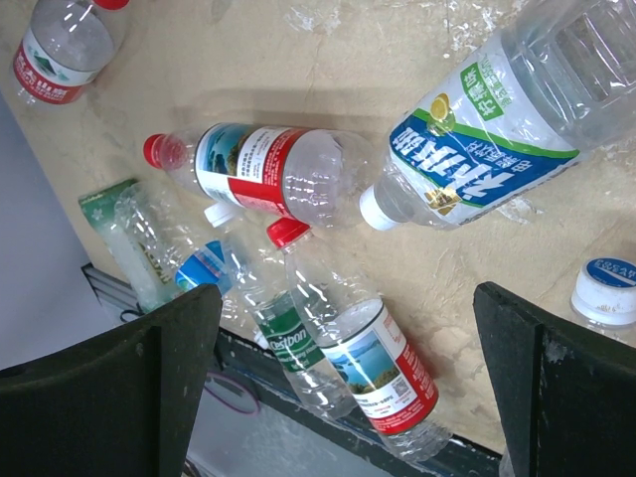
The range offset of the blue-capped bottle at (609,288) beyond the blue-green label at (519,128) is three centimetres.
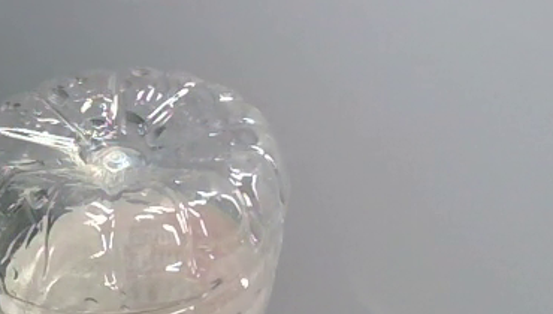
The range offset of pixel (112,0) beyond the bottle at (123,248) is thirty-two centimetres.
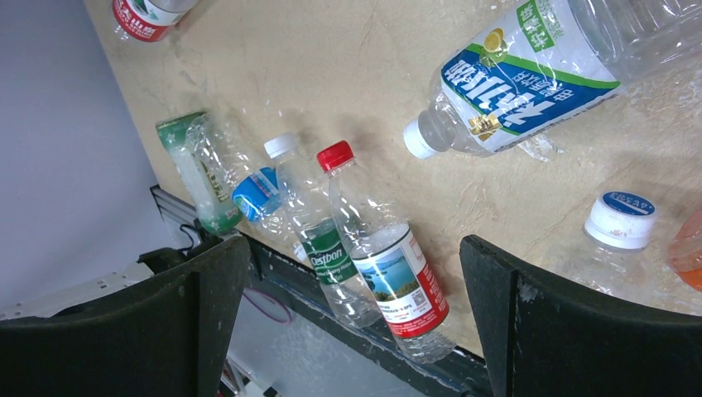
The range offset of pixel (153,165) beyond the counter at (330,74) is forty-three centimetres.
